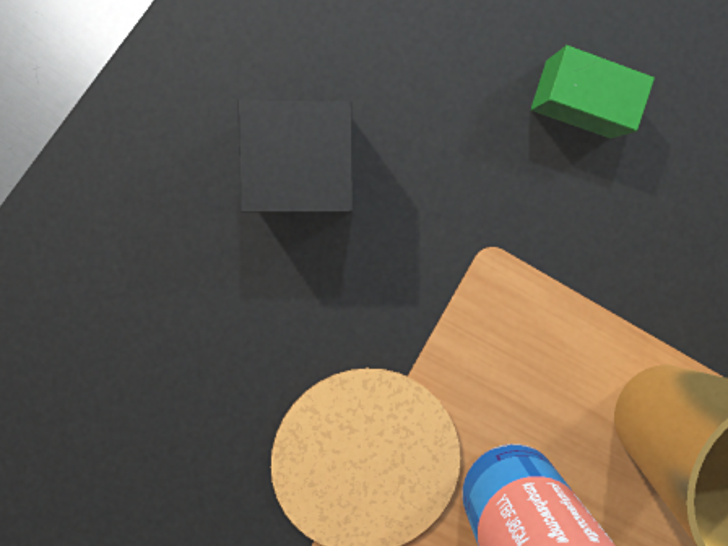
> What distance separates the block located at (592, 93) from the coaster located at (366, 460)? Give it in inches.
Best guess: 8.5 inches.
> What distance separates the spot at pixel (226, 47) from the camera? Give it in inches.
11.8 inches from the camera.
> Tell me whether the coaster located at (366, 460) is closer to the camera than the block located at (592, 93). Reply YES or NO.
NO
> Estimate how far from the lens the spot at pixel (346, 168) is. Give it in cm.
Roughly 25.9 centimetres.
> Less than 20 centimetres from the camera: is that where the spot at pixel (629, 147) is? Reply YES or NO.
NO
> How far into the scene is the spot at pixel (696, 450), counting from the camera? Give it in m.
I'd say 0.229 metres.
